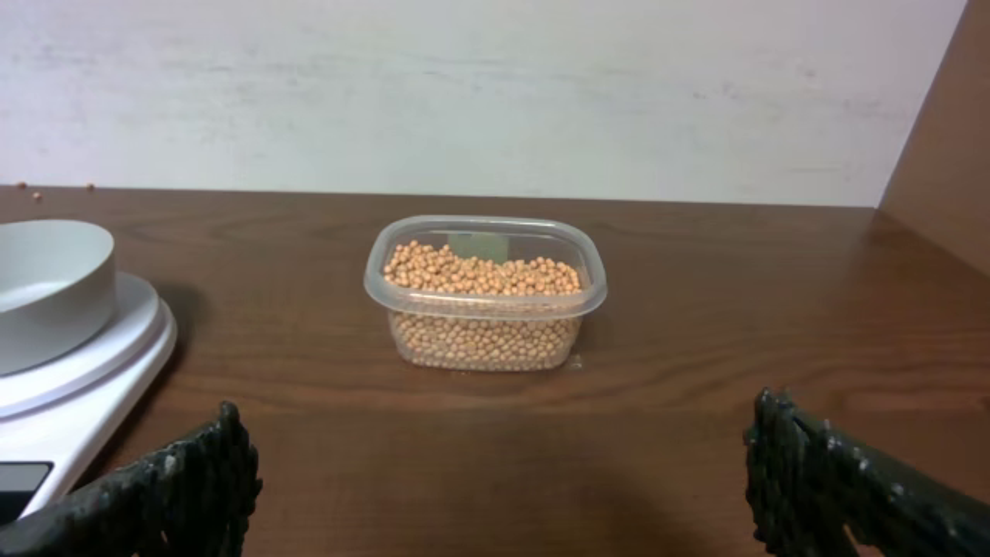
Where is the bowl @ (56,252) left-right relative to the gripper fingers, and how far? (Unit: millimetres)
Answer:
Left by 292 millimeters
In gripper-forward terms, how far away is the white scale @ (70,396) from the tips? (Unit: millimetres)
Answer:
154 millimeters
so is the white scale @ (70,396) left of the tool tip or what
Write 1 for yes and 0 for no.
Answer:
1
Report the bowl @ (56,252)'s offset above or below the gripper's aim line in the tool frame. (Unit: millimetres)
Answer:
Down by 53 millimeters
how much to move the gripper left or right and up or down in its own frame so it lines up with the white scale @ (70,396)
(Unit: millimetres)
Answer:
Left by 239 millimeters / down by 108 millimeters
